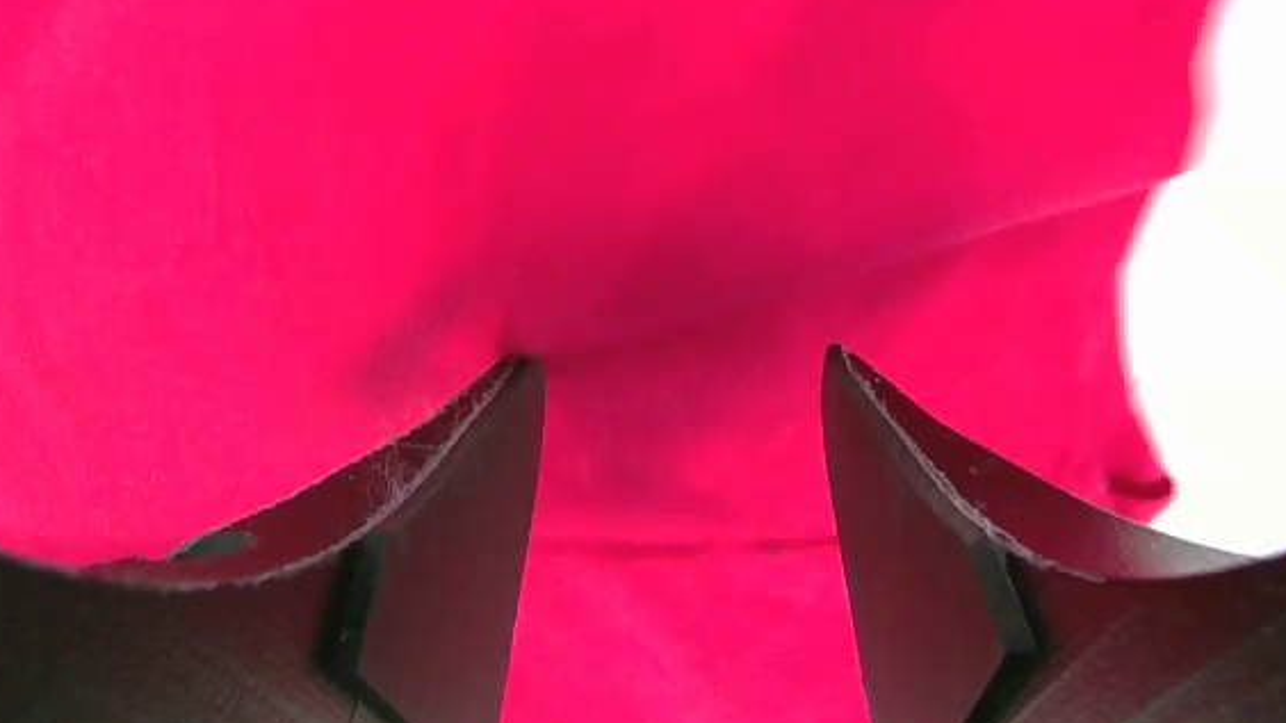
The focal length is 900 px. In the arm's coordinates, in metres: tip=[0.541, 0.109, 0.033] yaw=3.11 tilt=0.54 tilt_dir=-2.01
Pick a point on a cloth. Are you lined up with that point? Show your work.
Cloth: pixel (666, 49)
Going straight down, the gripper lands at: (664, 338)
Error right in the image ≈ 0.000 m
Error up in the image ≈ 0.051 m
Image right, in the arm's axes = (cos(yaw), sin(yaw)) = (cos(3.11), sin(3.11)) = (-1.000, 0.032)
Image up, in the arm's axes = (-sin(yaw), cos(yaw)) = (-0.032, -1.000)
Move = error right * image right + error up * image up = 0.000 * (-1.000, 0.032) + 0.051 * (-0.032, -1.000) = (-0.002, -0.051) m
Goal = tip + move = (0.541, 0.109) + (-0.002, -0.051) = (0.539, 0.058) m
Length of the move = sqrt((-0.002)^2 + (-0.051)^2) = 0.051 m
Lined up (within 0.02 m)? 0.051 >= 0.02, so no
